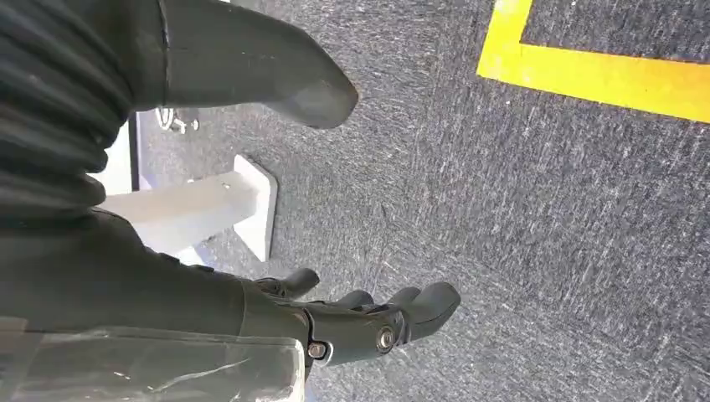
**Please give distance of the spot at pixel x=295, y=200 from the spot at pixel x=223, y=146. (Unit: cm)**
about 46.8cm

**Please give distance of the carpet located at x=536, y=210 from the spot at pixel x=355, y=200. (Unit: cm)**
about 40.5cm

**Please give distance of the spot at pixel x=620, y=288 from the spot at pixel x=349, y=45. (Unit: cm)**
about 65.9cm

**Please give distance of the spot at pixel x=691, y=172 from the spot at pixel x=676, y=128. (Unit: cm)**
about 5.3cm

**How far off is the carpet located at x=536, y=210 from whoever took this picture (cm)?**
about 54.6cm

**Compared with the spot at pixel x=223, y=146, is the spot at pixel x=620, y=288 farther from the camera?**
no

**Check the photo: how much farther is the spot at pixel x=295, y=200 than the spot at pixel x=355, y=200 (cm)?**
about 18.2cm

**Depth check: is the spot at pixel x=349, y=45 in front of the spot at pixel x=691, y=172 from the camera's point of view?**
no

